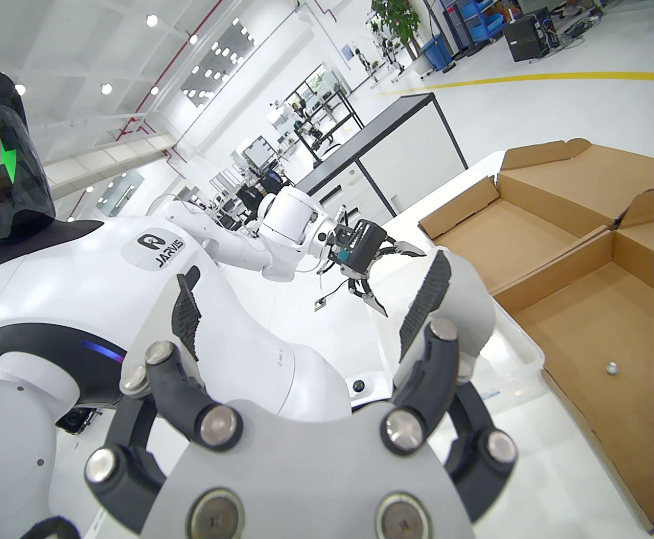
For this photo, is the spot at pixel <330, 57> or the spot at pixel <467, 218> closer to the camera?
the spot at pixel <467, 218>
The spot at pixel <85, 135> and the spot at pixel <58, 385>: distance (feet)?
21.1 ft
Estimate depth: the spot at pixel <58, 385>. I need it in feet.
0.8 ft
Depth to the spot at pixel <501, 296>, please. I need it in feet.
1.3 ft
